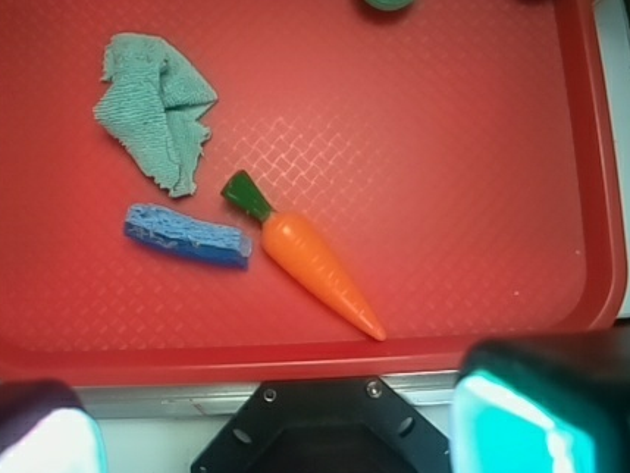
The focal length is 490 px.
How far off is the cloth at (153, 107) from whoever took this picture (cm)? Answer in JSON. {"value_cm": 27.3}
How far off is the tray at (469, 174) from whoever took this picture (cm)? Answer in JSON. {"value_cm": 29.9}
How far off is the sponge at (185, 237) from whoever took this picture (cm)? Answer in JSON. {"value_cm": 26.7}
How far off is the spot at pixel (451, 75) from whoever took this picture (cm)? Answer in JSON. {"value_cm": 30.5}
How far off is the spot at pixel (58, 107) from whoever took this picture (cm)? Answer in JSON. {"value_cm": 28.5}
